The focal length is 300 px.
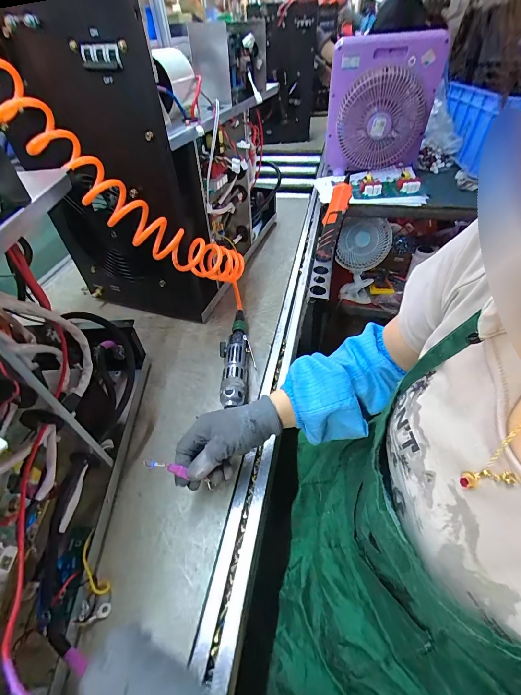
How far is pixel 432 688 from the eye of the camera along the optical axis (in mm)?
299

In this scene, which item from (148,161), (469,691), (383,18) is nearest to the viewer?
(469,691)

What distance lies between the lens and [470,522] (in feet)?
0.637

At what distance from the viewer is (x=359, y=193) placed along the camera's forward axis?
0.960m

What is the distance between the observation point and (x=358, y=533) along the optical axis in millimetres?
371

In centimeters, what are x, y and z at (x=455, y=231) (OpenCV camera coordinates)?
(89.1, -52.8, 138.9)

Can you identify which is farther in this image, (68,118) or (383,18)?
(383,18)

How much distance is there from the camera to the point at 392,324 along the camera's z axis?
1.288 ft

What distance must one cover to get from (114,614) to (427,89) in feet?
4.591

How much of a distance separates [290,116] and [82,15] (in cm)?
139.9

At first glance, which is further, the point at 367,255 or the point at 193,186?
the point at 367,255

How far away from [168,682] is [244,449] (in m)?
0.196

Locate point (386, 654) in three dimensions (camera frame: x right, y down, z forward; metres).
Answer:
(0.140, 0.341, 0.339)

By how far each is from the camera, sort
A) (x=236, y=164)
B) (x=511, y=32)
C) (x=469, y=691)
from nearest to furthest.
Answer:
1. (x=469, y=691)
2. (x=236, y=164)
3. (x=511, y=32)

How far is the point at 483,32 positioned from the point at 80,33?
1401 mm

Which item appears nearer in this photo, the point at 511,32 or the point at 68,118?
the point at 68,118

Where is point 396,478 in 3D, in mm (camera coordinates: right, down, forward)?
(120, 116, 271)

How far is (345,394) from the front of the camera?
1.194 feet

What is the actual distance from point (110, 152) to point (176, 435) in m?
0.422

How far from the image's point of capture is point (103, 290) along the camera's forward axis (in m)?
0.670

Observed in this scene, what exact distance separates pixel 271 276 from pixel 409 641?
658 mm

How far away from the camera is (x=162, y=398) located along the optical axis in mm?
524

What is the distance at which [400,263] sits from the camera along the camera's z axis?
1.348 meters
